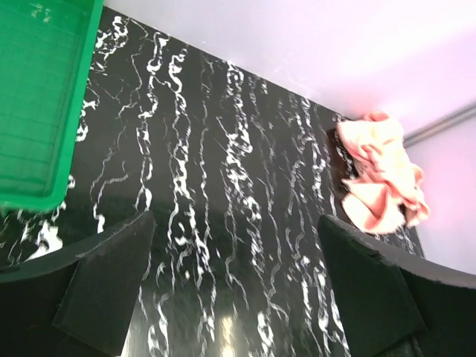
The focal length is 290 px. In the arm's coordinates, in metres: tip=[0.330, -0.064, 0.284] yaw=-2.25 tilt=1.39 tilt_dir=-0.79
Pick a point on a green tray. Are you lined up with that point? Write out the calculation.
Green tray: pixel (47, 35)
Where the gripper would land if lowered straight down: (118, 284)
Offset right in the image ≈ -0.168 m
Offset up in the image ≈ 0.323 m
Image right, in the arm's axes = (cos(yaw), sin(yaw)) = (cos(-2.25), sin(-2.25)) = (-0.628, -0.778)
Image up, in the arm's axes = (-sin(yaw), cos(yaw)) = (0.778, -0.628)
Move = offset right × image right + offset up × image up = -0.168 × (-0.628, -0.778) + 0.323 × (0.778, -0.628) = (0.357, -0.072) m
Goal = tip + move = (0.330, -0.064) + (0.357, -0.072) = (0.687, -0.136) m
Length of the move = √(0.357² + (-0.072)²) = 0.364 m
Lined up (within 0.02 m)? 0.364 ≥ 0.02, so no
